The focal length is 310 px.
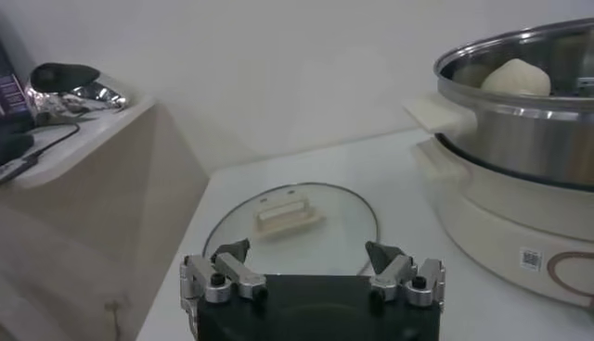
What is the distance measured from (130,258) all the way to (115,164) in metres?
0.32

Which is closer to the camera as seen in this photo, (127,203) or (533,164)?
(533,164)

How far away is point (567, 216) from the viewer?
255 millimetres

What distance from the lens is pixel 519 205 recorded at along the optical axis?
28.1cm

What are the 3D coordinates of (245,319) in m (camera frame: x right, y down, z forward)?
(-0.023, 0.063, 0.130)

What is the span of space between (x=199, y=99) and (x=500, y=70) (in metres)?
0.55

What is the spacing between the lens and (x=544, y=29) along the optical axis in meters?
0.39

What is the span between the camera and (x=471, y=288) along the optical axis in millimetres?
345

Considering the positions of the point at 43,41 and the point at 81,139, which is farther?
the point at 43,41

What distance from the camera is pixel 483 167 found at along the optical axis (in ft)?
0.94

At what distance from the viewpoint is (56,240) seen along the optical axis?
86.5 centimetres

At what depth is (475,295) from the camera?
1.103 ft

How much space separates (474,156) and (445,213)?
0.438 feet

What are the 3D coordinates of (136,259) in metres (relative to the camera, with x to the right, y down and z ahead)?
(-0.484, 0.264, 0.908)

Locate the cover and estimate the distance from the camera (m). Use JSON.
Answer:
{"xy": [292, 218], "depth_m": 0.467}

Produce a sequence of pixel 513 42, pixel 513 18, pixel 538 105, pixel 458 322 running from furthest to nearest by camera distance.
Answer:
pixel 513 18
pixel 513 42
pixel 458 322
pixel 538 105

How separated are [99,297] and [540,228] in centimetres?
119.6

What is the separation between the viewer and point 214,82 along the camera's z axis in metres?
0.65
